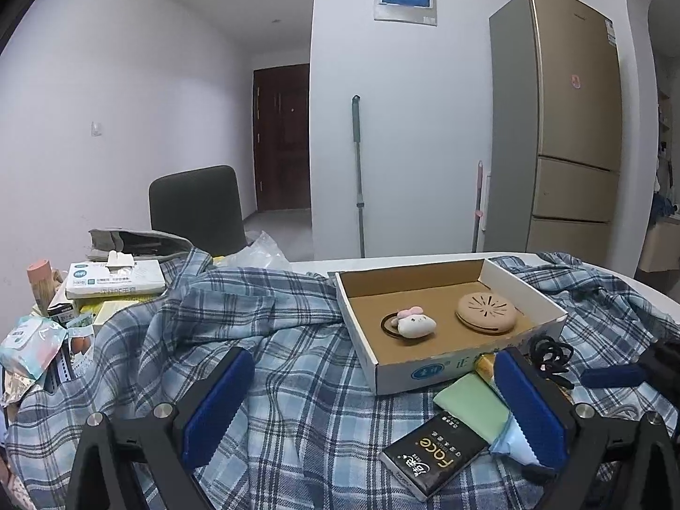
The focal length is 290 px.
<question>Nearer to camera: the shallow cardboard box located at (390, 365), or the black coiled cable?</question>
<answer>shallow cardboard box</answer>
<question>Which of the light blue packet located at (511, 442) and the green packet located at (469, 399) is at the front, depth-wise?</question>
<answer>light blue packet</answer>
